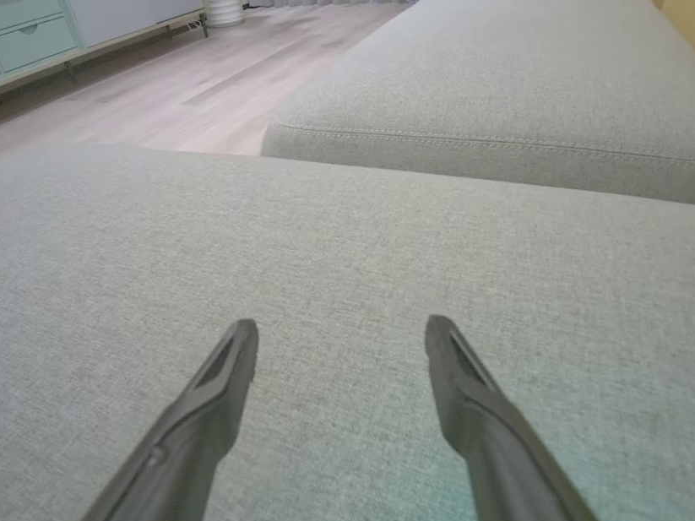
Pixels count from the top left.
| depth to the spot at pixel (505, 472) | 6 centimeters |
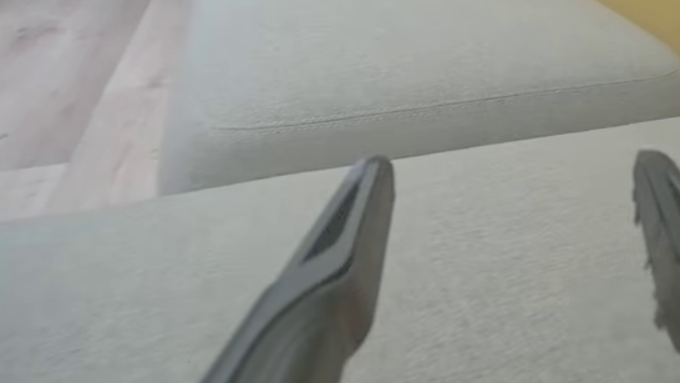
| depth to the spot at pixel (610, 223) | 31 centimeters |
